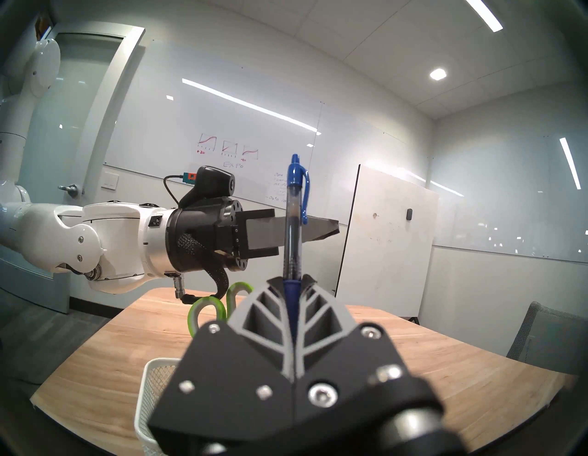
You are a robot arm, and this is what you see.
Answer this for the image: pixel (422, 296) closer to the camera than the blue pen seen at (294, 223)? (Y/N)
N.
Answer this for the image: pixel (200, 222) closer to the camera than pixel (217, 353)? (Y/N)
N.
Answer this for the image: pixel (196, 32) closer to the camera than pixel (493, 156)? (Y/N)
Y.
